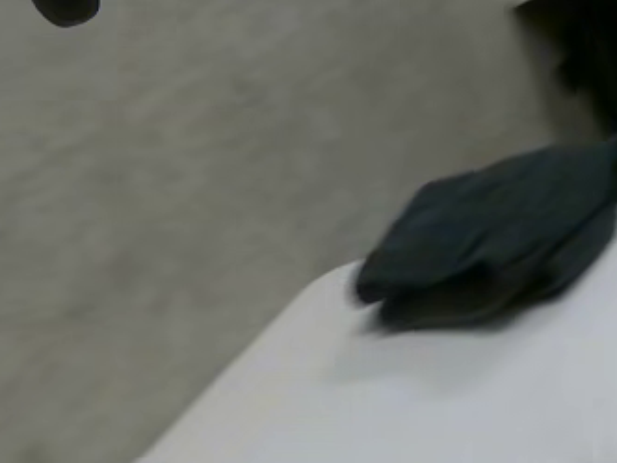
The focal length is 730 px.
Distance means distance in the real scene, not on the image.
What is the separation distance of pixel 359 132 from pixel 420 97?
209mm

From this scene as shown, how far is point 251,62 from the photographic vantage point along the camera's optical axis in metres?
1.01

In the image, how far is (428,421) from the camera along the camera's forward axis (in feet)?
1.66

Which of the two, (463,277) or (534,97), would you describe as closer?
(463,277)

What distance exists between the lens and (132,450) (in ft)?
2.49

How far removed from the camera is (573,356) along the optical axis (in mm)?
480

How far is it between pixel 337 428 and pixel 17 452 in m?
0.31

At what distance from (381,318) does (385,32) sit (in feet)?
2.41

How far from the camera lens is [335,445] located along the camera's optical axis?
54.9 centimetres

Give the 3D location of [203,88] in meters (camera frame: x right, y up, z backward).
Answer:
(-0.134, 0.184, -0.939)

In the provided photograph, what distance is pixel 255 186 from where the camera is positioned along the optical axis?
0.96 metres

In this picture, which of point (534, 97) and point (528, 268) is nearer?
point (528, 268)

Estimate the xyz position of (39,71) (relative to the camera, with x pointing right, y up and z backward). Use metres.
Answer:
(-0.284, 0.170, -0.784)

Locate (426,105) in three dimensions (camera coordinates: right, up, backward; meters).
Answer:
(0.214, 0.229, -1.303)

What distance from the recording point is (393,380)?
23.34 inches

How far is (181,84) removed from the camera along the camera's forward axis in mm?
915

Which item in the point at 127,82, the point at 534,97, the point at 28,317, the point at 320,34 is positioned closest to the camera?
the point at 28,317

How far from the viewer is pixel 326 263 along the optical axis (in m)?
1.02

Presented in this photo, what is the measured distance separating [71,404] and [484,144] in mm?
963

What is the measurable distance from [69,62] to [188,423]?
410 mm

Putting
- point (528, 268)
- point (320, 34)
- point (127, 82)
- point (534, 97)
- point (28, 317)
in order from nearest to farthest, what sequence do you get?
1. point (528, 268)
2. point (28, 317)
3. point (127, 82)
4. point (320, 34)
5. point (534, 97)

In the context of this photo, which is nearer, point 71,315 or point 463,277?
point 463,277

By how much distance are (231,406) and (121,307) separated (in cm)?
15.9
